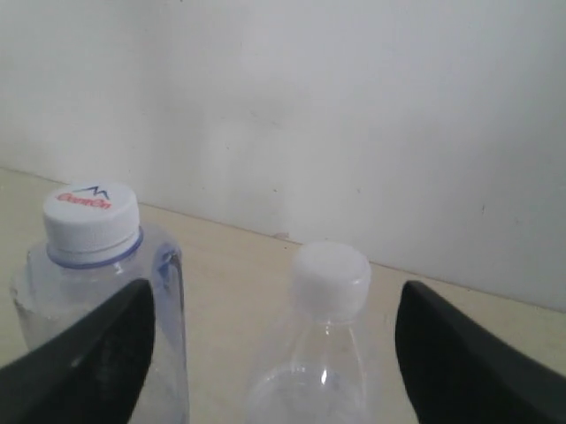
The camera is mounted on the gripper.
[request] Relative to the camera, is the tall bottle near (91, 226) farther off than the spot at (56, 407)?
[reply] yes
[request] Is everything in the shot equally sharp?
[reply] No, the bottle on the right is noticeably blurrier than the cap on the left.
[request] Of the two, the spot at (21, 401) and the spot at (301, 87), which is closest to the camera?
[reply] The spot at (21, 401) is closer to the camera.
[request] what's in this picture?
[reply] Two clear plastic bottles with white caps in front of a pale wall, with dark gripper fingers at the bottom edge.
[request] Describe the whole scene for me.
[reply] Two clear plastic bottles with white caps stand in front of a light tan surface, with a plain pale wall behind. The left bottle's cap has a red and blue logo, while the right one looks plain and blurry. Two dark gripper fingers reach in from the bottom of the frame.
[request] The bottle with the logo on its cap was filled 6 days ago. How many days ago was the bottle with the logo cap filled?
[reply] It was filled 6 days ago.
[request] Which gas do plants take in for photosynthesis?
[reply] Carbon dioxide
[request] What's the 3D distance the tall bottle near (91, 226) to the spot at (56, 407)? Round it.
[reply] That's roughly 9 cm.
